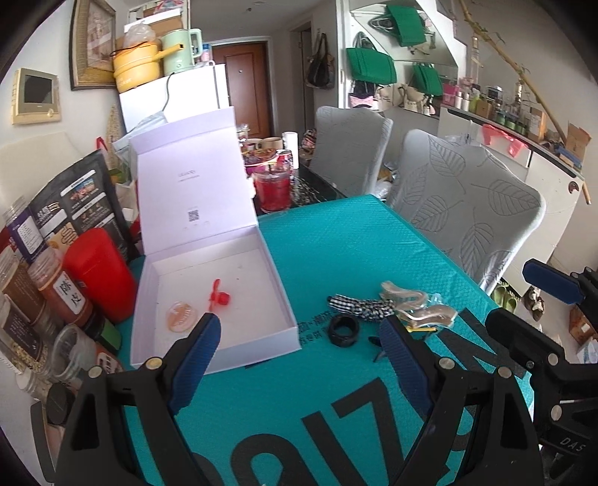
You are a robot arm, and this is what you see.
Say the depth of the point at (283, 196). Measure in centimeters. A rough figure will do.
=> 53 centimetres.
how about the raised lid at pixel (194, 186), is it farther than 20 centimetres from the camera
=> Yes.
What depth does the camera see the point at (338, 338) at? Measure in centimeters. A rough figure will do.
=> 27 centimetres.
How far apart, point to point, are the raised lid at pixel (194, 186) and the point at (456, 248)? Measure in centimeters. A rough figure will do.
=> 61 centimetres.
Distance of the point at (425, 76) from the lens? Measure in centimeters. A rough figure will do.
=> 150 centimetres.
